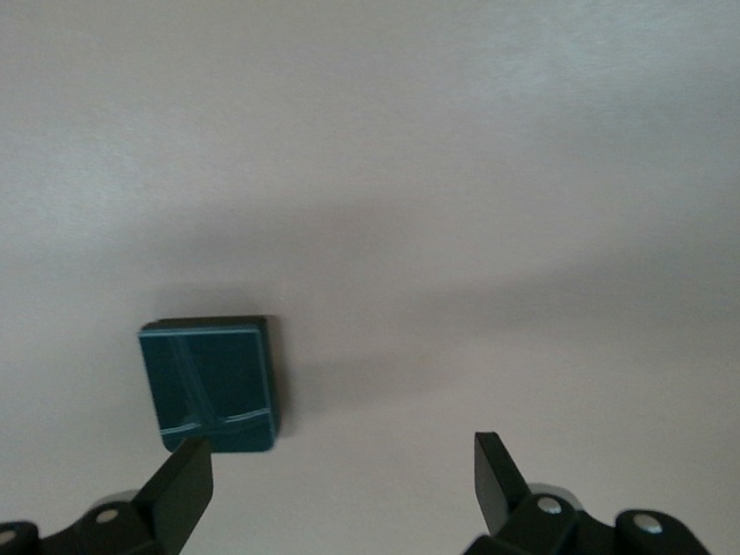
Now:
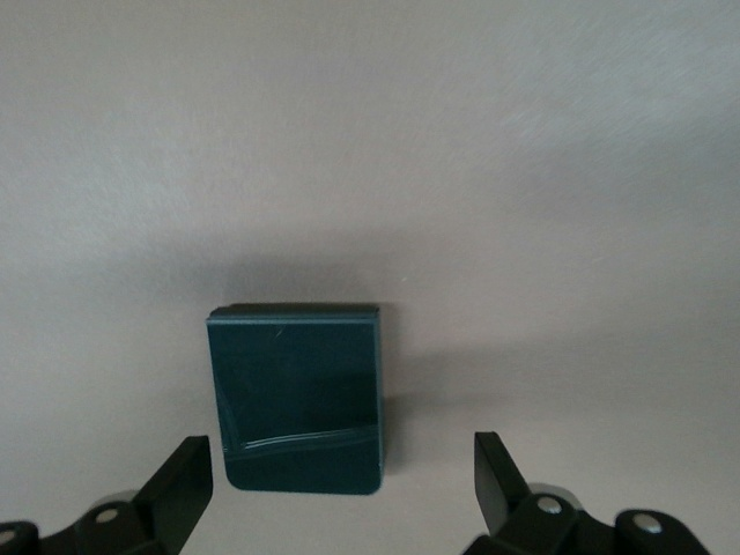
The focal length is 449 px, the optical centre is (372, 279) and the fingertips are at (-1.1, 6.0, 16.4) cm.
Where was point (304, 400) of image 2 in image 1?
[214, 390]
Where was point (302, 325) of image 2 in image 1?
[206, 335]
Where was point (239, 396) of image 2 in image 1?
[169, 388]
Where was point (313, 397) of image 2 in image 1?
[220, 388]
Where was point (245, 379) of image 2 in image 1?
[171, 376]
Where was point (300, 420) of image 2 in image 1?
[212, 405]
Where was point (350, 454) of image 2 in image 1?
[250, 428]
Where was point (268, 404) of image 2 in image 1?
[189, 393]
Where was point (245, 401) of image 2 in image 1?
[173, 392]
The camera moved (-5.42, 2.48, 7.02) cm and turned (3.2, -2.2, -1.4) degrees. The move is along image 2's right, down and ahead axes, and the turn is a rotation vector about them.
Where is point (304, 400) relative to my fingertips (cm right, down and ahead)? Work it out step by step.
In image 1: (214, 390)
Lens distortion: small
Without the rotation = (214, 390) rotated by (-3.2, 2.2, 1.4) degrees = (228, 412)
Disparity in x = 228 - 304 = -76 px
Pixels from centre = 228 - 372 = -144 px
Depth = (focal length * move right - pixels from centre * move ahead) / disparity = (449 * (-5.42) - (-144) * 7.02) / (-76) = (-2433.58 - (-1010.88)) / (-76) = -1422.7 / (-76) = 18.7 cm
Right of the camera = (x - centre x) * depth / focal length = (304 - 372) * 18.7 / 449 = -2.8 cm
Down from the camera = (y - centre y) * depth / focal length = (400 - 279) * 18.7 / 449 = 5.0 cm
From the fingertips = (right, down, depth) - fingertips = (-2.8, 5.0, 18.7) - (-1.1, 6.0, 16.4) = (-1.7, -1.0, 2.3) cm
Between the fingers? no
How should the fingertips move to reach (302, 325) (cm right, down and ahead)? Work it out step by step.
In image 1: (206, 335)
Lens distortion: small
Without the rotation = (206, 335) rotated by (-3.2, 2.2, 1.4) degrees = (222, 356)
Disparity in x = 222 - 302 = -80 px
Pixels from centre = 222 - 372 = -150 px
Depth = (focal length * move right - pixels from centre * move ahead) / disparity = (449 * (-5.42) - (-150) * 7.02) / (-80) = (-2433.58 - (-1053)) / (-80) = -1380.58 / (-80) = 17.3 cm
Right of the camera = (x - centre x) * depth / focal length = (302 - 372) * 17.3 / 449 = -2.7 cm
Down from the camera = (y - centre y) * depth / focal length = (325 - 279) * 17.3 / 449 = 1.8 cm
From the fingertips = (right, down, depth) - fingertips = (-2.7, 1.8, 17.3) - (-1.1, 6.0, 16.4) = (-1.6, -4.2, 0.9) cm
Between the fingers? no
